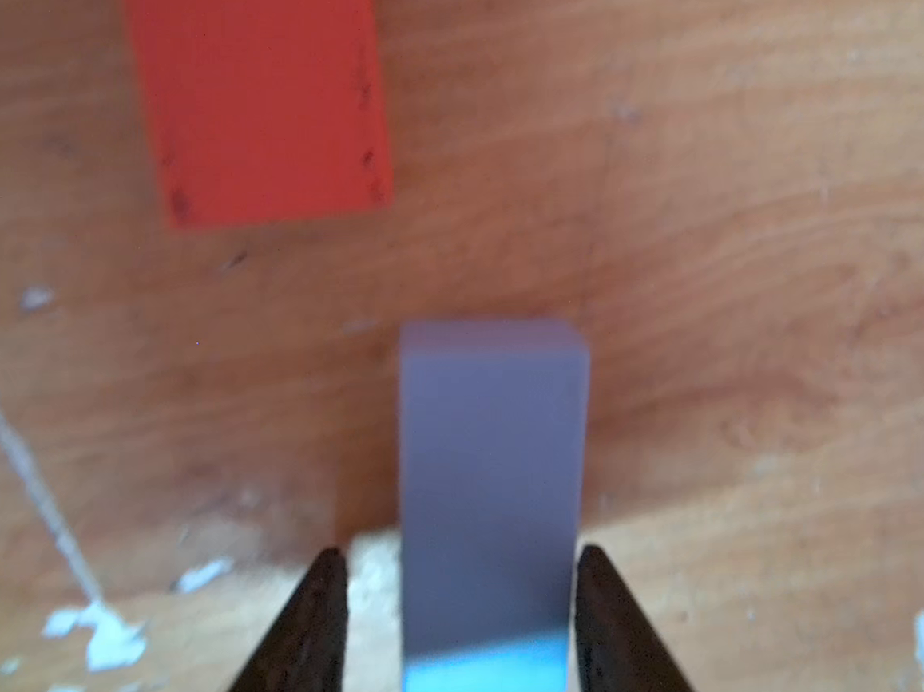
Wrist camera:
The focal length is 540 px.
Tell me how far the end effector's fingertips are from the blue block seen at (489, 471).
29 millimeters
